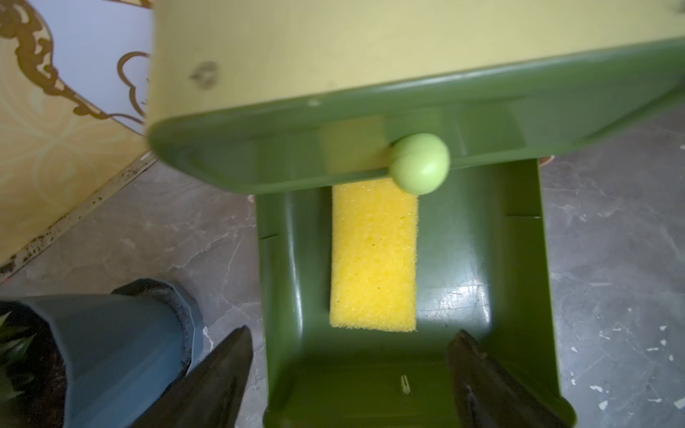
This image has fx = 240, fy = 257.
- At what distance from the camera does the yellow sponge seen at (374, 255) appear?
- 187 mm
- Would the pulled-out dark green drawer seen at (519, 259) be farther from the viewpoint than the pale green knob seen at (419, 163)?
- yes
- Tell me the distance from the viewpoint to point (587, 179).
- 277 mm
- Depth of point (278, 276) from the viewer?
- 188 mm
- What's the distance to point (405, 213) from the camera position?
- 187 mm
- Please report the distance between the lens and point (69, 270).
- 308 mm
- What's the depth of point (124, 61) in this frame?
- 263 mm
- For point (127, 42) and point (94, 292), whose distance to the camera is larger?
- point (94, 292)
